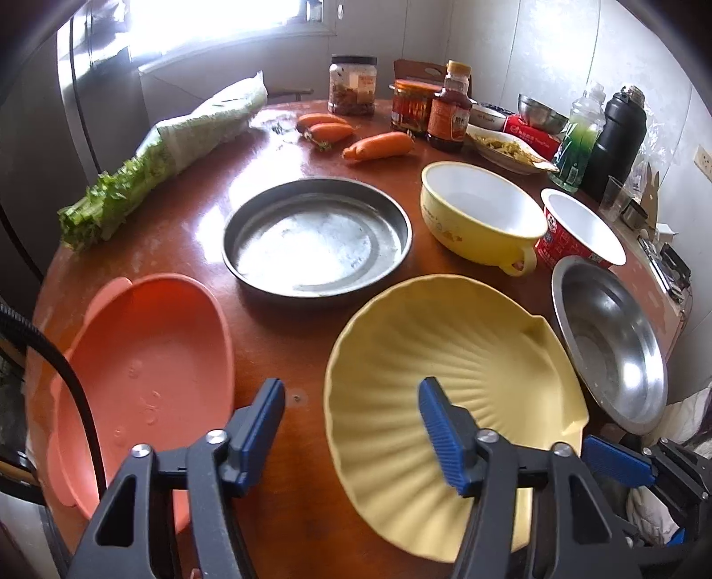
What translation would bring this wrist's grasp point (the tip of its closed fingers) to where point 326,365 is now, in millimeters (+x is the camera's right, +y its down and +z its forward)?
(-14, -5, 18)

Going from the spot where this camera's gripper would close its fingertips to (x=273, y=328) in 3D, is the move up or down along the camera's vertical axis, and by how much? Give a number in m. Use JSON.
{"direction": "up", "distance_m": 0.024}

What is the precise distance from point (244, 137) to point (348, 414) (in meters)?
0.455

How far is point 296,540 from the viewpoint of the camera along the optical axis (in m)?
0.093

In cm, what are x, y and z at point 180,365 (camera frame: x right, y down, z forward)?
(-10.1, 3.2, 13.5)

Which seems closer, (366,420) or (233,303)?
(366,420)

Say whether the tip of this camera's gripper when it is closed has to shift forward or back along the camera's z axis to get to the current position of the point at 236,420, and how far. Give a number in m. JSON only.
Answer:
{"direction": "back", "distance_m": 0.046}

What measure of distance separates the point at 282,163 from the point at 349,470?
328 mm

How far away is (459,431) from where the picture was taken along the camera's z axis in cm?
7.9

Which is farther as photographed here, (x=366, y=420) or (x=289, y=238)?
(x=289, y=238)

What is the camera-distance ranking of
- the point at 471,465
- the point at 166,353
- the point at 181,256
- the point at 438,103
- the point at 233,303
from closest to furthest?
the point at 471,465 < the point at 166,353 < the point at 233,303 < the point at 181,256 < the point at 438,103

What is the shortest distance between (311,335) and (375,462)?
0.271 feet

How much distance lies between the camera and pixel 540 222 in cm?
17.7

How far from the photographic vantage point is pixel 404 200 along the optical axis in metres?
0.252

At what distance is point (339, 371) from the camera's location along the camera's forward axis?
11.7 centimetres

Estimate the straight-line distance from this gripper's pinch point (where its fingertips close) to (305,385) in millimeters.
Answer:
28

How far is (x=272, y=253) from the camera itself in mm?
197

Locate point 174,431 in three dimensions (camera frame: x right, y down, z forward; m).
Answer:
(-0.096, 0.064, 0.113)

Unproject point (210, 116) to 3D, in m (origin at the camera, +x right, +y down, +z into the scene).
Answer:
(-0.197, -0.267, 0.266)

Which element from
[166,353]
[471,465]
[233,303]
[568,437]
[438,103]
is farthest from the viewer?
[438,103]

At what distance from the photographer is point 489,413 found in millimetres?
129

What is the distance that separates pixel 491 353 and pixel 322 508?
0.421 ft

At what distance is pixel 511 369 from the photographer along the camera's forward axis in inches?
5.69

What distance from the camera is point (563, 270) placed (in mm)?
147

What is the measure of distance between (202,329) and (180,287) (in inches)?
1.18

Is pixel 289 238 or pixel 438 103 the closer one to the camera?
pixel 289 238

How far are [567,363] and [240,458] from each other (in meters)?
0.169
